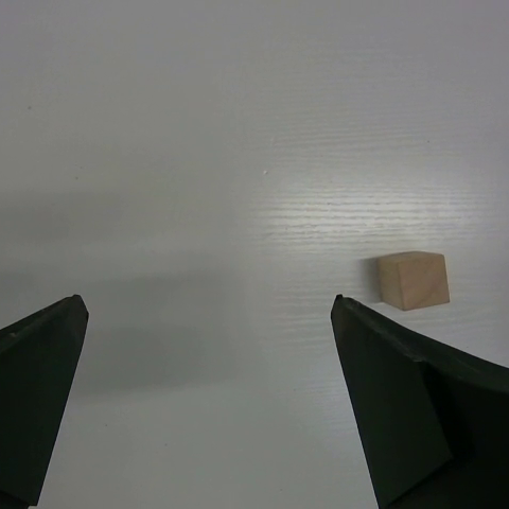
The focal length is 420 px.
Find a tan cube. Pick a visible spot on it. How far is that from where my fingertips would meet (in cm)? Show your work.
Where the fingertips would meet: at (206, 306), depth ≈ 14.9 cm
Tan cube: at (413, 280), depth ≈ 24.2 cm
Ahead = object depth - fingertip depth = 24.2 - 14.9 = 9.3 cm
Right of the fingertips ≈ 11.6 cm
Down from the fingertips ≈ -0.4 cm
Total distance = √(ahead² + right² + down²) = √(9.3² + 11.6² + (-0.4)²) = 14.9 cm
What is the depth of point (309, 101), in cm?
26.0
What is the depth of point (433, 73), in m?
0.263
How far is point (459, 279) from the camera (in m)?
0.274
